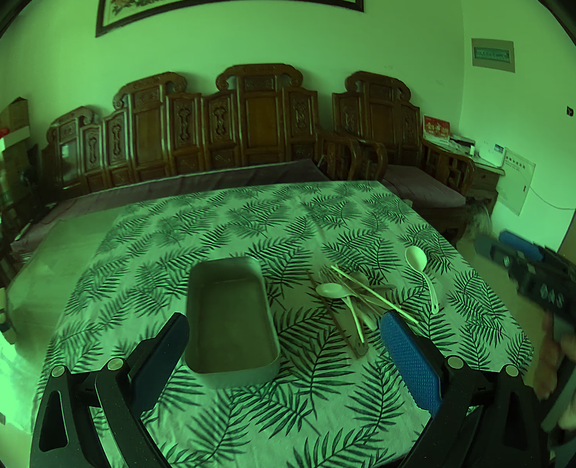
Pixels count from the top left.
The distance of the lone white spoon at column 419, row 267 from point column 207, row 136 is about 1.299 m.
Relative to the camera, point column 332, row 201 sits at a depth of 0.717 m.
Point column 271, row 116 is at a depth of 1.301 m.
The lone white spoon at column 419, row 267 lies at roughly 0.452 m from the camera.
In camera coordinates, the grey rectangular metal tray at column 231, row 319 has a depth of 0.355 m.
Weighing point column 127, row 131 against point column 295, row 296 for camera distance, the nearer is point column 295, row 296.
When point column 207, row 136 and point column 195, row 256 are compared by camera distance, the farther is point column 207, row 136.
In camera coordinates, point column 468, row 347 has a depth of 0.285 m.
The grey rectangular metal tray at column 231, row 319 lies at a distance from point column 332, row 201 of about 0.489 m.
